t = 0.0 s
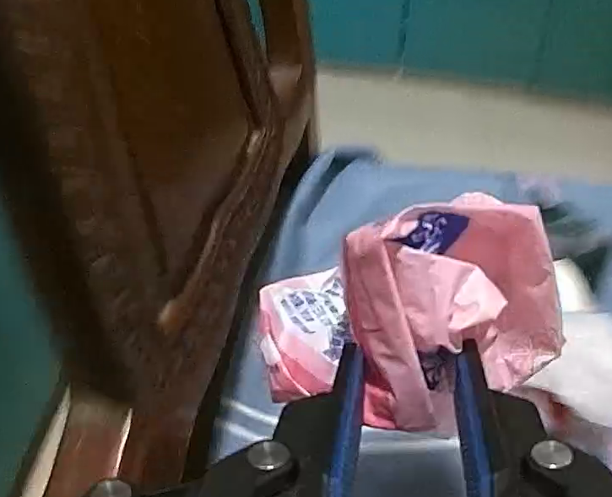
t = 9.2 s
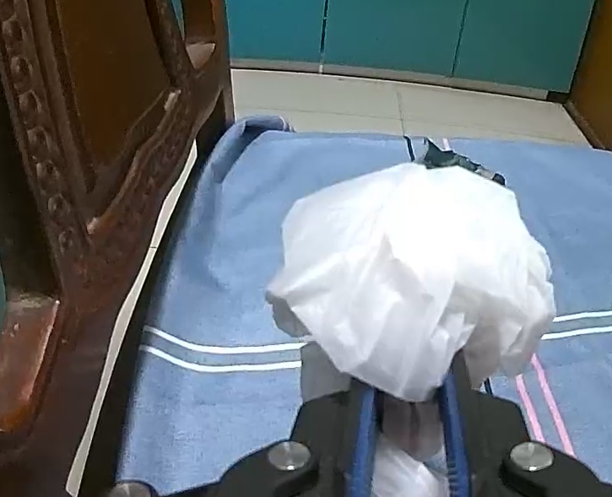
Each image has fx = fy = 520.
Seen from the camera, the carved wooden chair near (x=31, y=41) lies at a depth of 16 cm.
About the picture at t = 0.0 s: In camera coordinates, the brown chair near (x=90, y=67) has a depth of 14 cm.
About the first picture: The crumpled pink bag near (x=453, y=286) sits 12 cm from the camera.
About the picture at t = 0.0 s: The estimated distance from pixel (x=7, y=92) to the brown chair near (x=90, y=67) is 3 cm.
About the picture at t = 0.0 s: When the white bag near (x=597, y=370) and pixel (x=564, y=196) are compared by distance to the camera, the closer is the white bag near (x=597, y=370).
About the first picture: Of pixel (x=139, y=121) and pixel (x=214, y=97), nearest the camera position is pixel (x=139, y=121).
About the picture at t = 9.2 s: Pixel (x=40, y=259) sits 18 cm from the camera.
